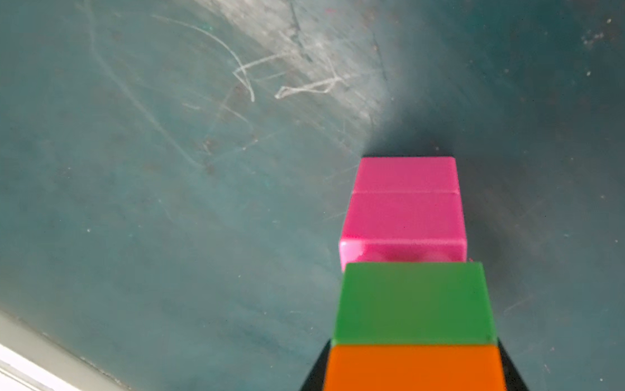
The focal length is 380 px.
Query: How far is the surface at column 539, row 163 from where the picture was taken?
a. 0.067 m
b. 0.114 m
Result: b
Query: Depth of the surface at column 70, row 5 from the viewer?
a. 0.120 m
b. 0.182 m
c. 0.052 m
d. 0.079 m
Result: a
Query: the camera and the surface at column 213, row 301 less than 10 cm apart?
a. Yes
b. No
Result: b
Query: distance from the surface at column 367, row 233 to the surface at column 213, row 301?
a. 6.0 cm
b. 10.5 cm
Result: b
